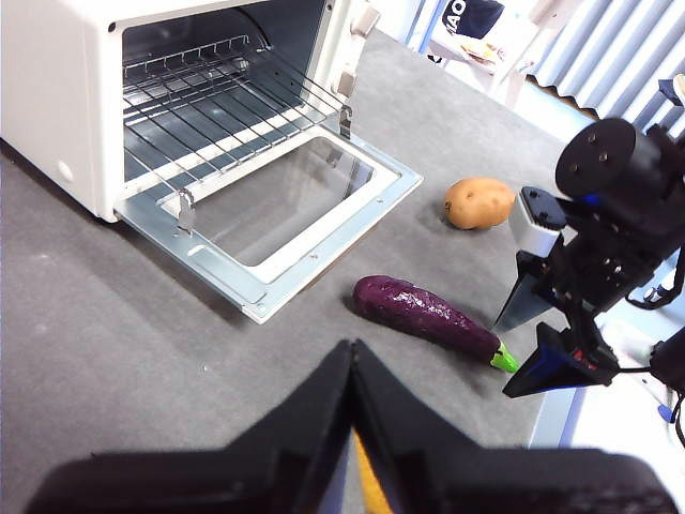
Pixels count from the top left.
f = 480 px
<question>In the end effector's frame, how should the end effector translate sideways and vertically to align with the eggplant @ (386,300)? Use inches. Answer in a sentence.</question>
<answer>The sideways and vertical offset from the gripper's axis to the eggplant @ (386,300) is 1.3 in to the right and 4.7 in down.</answer>
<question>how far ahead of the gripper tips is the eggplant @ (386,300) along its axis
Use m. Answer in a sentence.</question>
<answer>For the fingertips to be even with the eggplant @ (386,300), the arm must advance 0.295 m.</answer>
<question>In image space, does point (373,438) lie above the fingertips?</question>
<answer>No.</answer>
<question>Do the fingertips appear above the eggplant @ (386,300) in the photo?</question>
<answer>No.</answer>
